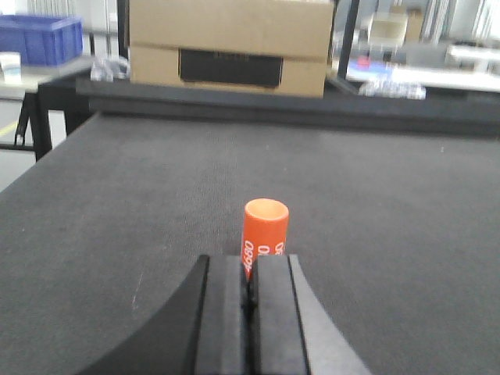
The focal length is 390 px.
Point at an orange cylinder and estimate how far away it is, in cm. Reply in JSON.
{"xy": [266, 215], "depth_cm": 37.0}
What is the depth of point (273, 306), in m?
0.09
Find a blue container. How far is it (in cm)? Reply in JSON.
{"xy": [45, 41], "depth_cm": 135.3}
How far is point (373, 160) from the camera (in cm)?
75.5
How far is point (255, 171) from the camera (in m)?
0.66
